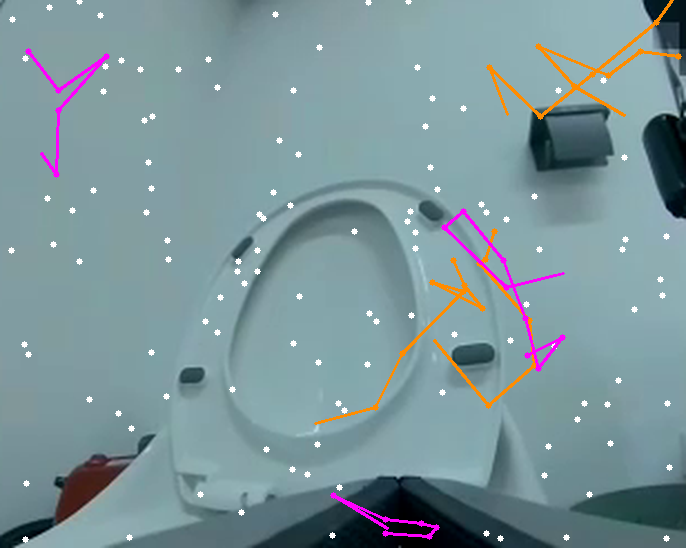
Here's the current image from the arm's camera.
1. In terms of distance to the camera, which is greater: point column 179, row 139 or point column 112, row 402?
point column 179, row 139
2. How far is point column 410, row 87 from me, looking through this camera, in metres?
0.917 m
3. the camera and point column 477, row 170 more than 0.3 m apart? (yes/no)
yes
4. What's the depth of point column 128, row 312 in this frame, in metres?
0.812 m
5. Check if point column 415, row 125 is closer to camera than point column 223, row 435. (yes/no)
no
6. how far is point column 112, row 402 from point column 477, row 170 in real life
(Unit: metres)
1.034 m
